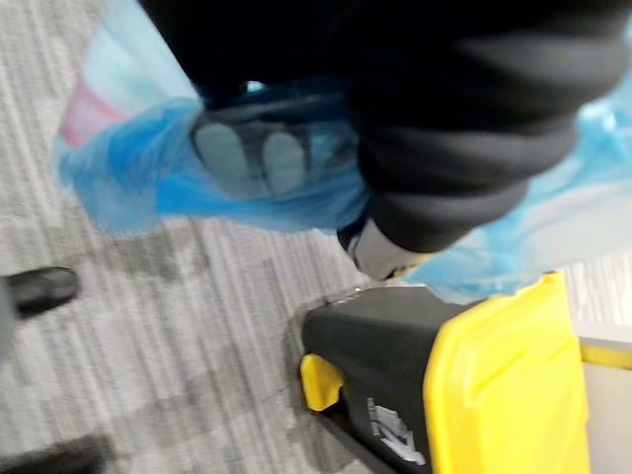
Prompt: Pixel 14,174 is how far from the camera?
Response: Estimated at 47.4 centimetres.

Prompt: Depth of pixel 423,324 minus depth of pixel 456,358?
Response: Around 4.9 centimetres deeper.

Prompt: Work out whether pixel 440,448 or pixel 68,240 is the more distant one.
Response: It would be pixel 68,240.

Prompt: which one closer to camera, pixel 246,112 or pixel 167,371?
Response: Pixel 246,112 is closest.

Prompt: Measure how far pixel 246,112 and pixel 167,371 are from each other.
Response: Close to 61.9 centimetres.

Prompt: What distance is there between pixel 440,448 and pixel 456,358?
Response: 9.6 centimetres

